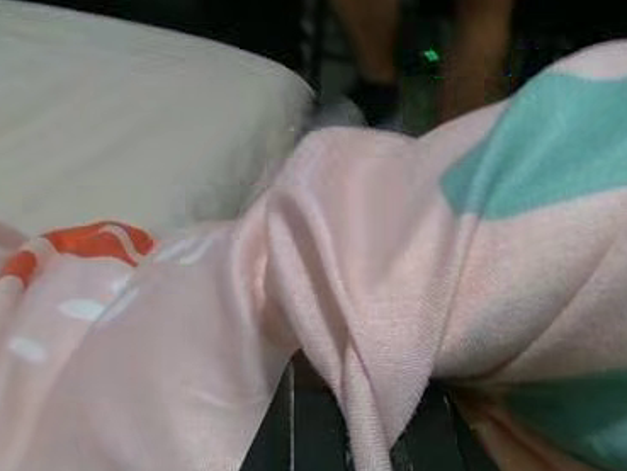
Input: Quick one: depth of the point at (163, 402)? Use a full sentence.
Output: Relative to the camera, the point at (163, 402) sits at a depth of 0.12 m.
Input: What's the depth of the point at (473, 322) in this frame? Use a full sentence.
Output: The z-distance from the camera to the point at (473, 322) is 0.08 m.
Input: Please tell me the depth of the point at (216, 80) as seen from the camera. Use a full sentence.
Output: The z-distance from the camera to the point at (216, 80) is 0.89 m.
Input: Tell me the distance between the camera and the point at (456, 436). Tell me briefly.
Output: The depth at the point at (456, 436) is 0.08 m.
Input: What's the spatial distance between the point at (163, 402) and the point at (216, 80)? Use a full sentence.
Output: Measured point to point, the point at (163, 402) and the point at (216, 80) are 0.81 m apart.
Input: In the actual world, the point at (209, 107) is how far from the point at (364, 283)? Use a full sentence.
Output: The distance from the point at (209, 107) to the point at (364, 283) is 0.80 m.
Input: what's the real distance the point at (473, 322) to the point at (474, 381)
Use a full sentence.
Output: From the point at (473, 322) to the point at (474, 381) it is 0.01 m.
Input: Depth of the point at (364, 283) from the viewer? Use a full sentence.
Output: In this image, the depth of the point at (364, 283) is roughly 0.09 m.
